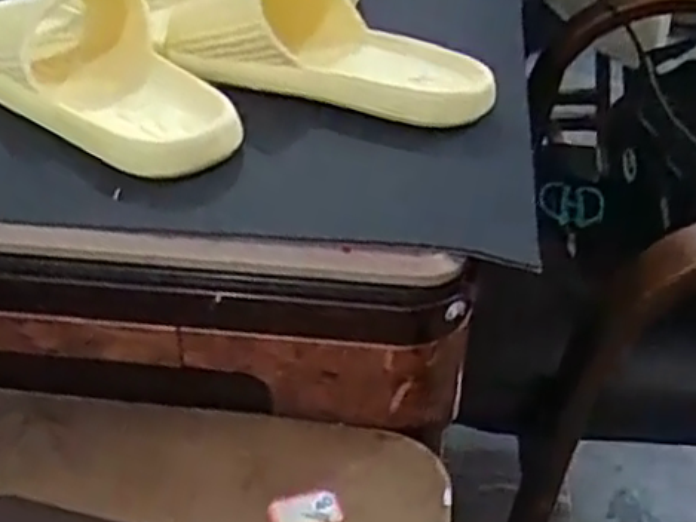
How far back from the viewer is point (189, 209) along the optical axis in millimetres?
540

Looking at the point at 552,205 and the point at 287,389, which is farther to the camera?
the point at 552,205

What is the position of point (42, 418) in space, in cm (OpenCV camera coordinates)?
(-18.0, 9.3, 54.5)

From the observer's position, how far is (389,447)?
535mm

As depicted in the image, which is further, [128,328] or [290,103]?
[290,103]

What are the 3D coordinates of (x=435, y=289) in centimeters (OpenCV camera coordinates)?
(4.7, 1.6, 49.2)

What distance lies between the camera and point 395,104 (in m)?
0.597

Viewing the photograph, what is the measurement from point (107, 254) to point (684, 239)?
1.762 feet

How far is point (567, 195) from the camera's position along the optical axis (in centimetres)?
122.6

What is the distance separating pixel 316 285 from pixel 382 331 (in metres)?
0.045

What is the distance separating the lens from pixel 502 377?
0.982m

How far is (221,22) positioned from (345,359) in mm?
251

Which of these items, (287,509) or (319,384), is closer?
(287,509)

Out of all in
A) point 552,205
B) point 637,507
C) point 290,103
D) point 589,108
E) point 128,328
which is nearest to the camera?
point 128,328

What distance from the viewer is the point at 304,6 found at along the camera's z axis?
2.093ft

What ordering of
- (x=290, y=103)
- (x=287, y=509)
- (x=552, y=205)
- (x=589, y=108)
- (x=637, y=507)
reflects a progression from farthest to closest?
(x=589, y=108)
(x=637, y=507)
(x=552, y=205)
(x=290, y=103)
(x=287, y=509)

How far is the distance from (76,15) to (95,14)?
0.058 feet

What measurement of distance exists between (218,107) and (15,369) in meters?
0.204

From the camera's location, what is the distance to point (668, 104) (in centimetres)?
108.8

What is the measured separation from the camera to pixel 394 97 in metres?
0.594

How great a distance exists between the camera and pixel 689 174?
1119mm

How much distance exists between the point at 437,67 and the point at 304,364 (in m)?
0.233

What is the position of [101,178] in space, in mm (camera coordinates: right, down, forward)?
(-143, -48, 542)
